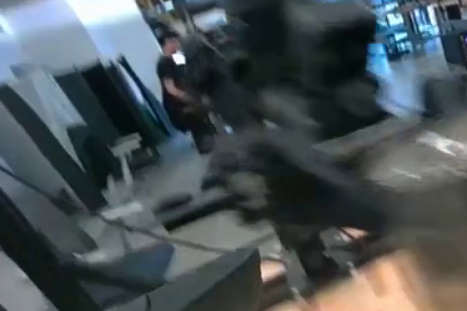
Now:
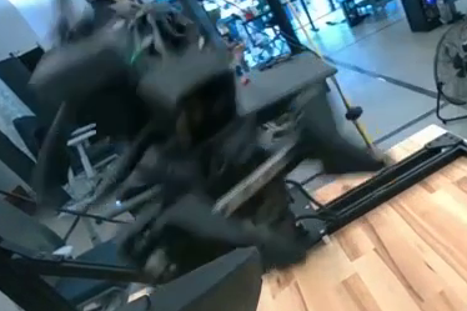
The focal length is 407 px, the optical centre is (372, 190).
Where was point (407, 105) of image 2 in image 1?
hidden
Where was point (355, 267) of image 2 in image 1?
[381, 305]
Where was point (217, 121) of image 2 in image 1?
moved
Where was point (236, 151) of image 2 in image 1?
moved
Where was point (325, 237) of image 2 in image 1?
[353, 272]
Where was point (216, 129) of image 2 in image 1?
moved
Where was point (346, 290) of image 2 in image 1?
out of view
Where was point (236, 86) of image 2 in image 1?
moved
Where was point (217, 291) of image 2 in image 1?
on the gripper
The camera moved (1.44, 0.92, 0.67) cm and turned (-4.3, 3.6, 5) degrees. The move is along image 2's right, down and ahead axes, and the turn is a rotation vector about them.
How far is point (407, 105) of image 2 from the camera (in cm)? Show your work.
Same point in image 1: hidden, so can't triangulate
Estimated depth ~ 343.6 cm
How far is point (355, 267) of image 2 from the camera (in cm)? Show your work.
Same point in image 1: (381, 305)
Lens distortion: small
With the camera's turn undone = (381, 305) rotated by (4.3, -3.6, -5) degrees = (364, 273)
Parallax in x = 364 - 355 = 9 px, too small to triangulate
Estimated depth ~ 64.7 cm
